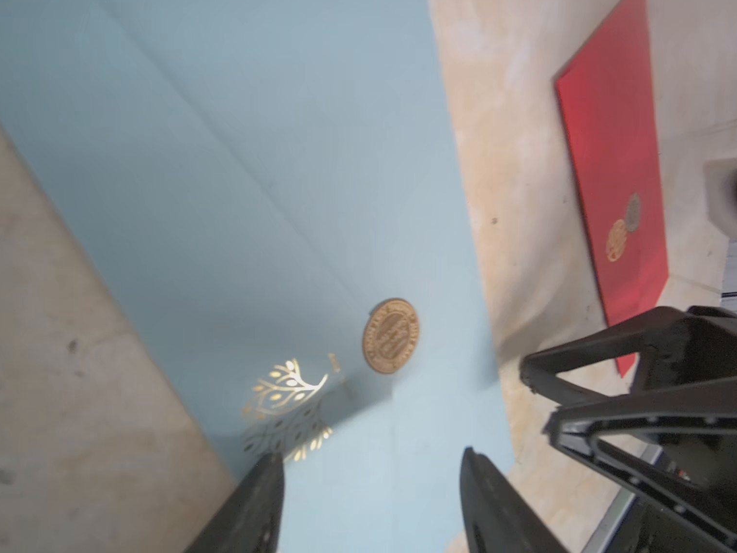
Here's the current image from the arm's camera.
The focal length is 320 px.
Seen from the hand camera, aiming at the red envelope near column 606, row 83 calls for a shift up.
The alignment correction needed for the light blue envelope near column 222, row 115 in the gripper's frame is 3 cm to the left and 9 cm up.
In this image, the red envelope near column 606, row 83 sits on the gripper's right.
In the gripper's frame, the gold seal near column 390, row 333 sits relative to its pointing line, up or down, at 2 cm up.
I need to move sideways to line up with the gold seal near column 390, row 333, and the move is 1 cm to the right.
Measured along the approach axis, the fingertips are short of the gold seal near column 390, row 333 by 3 cm.
